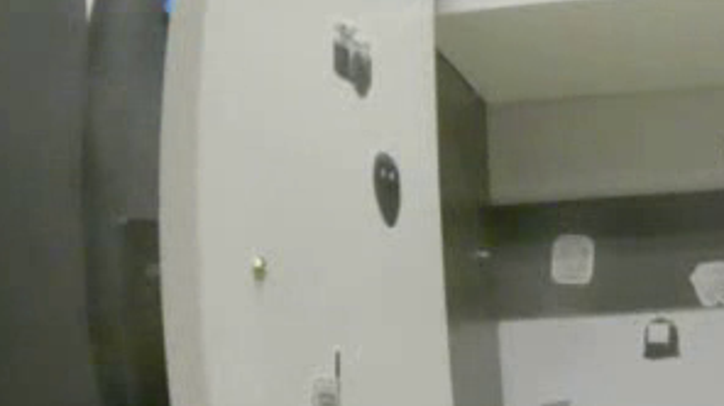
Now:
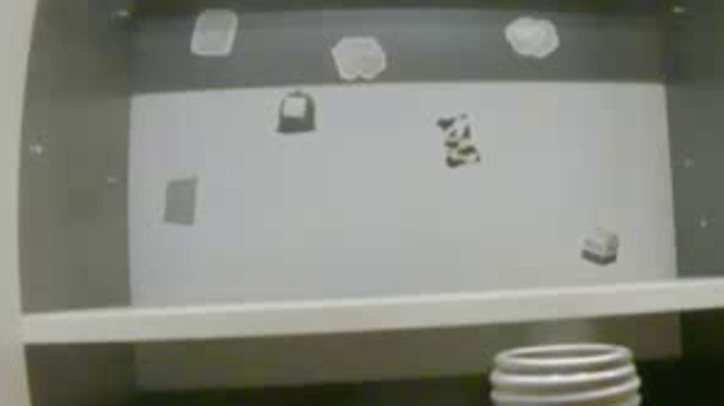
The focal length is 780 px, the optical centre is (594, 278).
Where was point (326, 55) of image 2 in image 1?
[685, 280]
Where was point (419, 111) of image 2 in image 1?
out of view
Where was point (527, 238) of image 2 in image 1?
out of view
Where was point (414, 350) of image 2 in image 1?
out of view
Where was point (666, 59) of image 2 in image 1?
out of view
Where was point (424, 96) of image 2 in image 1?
out of view
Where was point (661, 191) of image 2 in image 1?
out of view
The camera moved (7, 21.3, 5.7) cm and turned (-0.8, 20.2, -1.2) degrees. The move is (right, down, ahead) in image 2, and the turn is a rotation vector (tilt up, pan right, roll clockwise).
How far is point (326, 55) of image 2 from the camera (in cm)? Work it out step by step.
Match in image 1: (685, 280)
Lens distortion: too large to triangulate
Depth by eye ≈ 63.8 cm
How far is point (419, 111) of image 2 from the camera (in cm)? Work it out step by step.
Match in image 1: out of view, so can't triangulate
Depth by eye ≈ 66.5 cm
